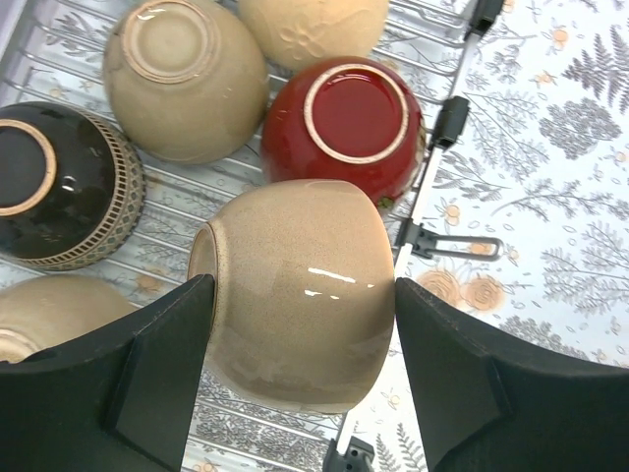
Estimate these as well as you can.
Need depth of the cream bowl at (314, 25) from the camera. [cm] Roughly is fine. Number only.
24

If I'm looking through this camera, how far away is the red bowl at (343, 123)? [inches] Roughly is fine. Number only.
9

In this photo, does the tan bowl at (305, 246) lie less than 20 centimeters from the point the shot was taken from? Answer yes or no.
yes

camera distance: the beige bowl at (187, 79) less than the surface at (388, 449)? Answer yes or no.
yes

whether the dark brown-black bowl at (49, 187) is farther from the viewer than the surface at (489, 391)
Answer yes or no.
yes

